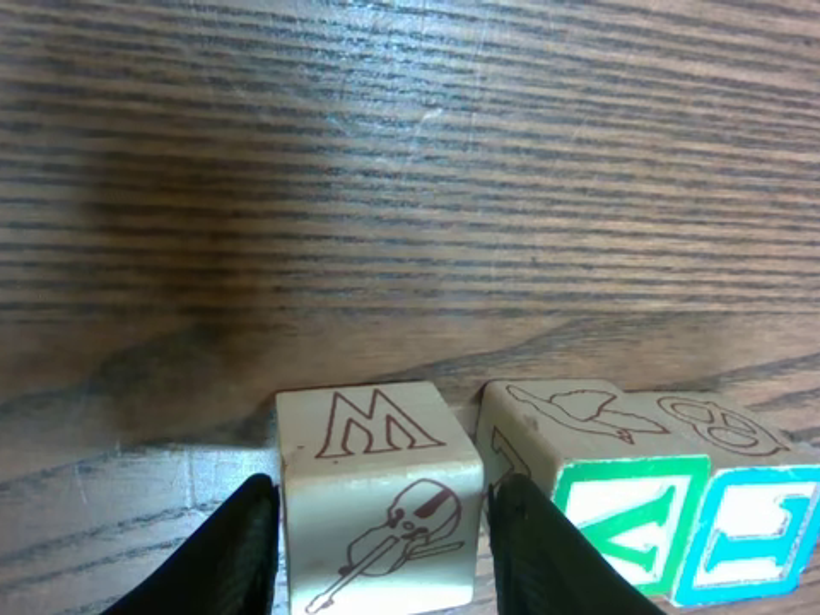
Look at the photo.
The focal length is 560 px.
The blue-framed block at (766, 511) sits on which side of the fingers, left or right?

Easy: right.

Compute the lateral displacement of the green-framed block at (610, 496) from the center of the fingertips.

1.5 inches right, more or less.

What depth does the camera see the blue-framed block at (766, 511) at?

3.9 inches from the camera.

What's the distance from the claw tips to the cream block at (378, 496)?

That's about 0.7 inches.

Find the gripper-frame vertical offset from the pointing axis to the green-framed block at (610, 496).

It's 0.2 inches up.

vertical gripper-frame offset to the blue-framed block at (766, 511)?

Nudge it 0.2 inches down.

